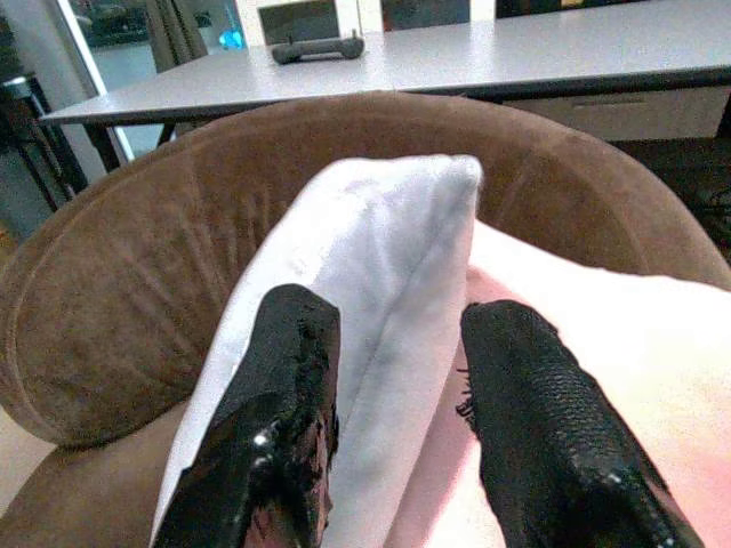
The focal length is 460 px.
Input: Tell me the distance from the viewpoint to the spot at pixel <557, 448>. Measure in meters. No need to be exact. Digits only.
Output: 0.06
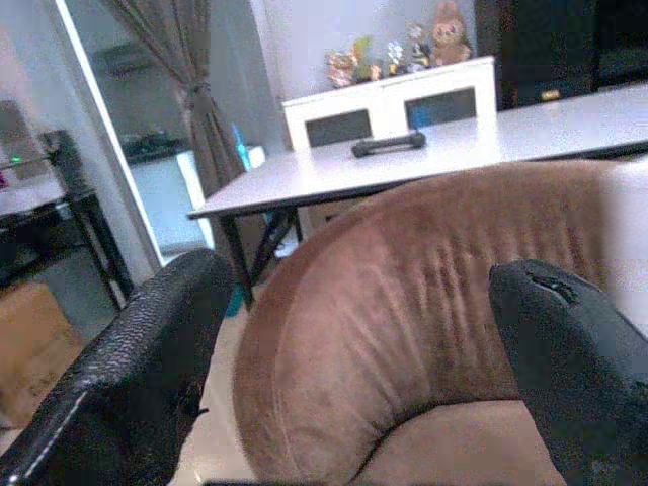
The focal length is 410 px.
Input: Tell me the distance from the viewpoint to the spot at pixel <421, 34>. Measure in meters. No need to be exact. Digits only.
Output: 1.56
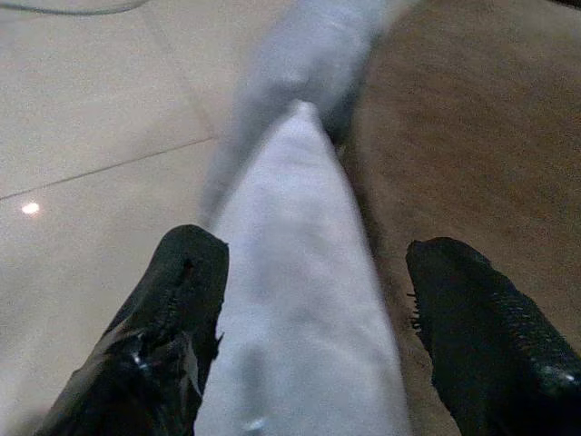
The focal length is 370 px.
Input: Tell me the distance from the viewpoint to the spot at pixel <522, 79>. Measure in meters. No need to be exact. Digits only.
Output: 0.26
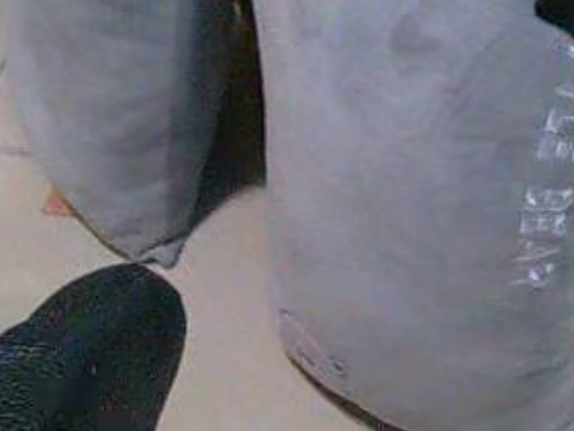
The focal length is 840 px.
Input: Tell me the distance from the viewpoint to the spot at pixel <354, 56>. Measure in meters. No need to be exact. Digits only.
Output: 0.43
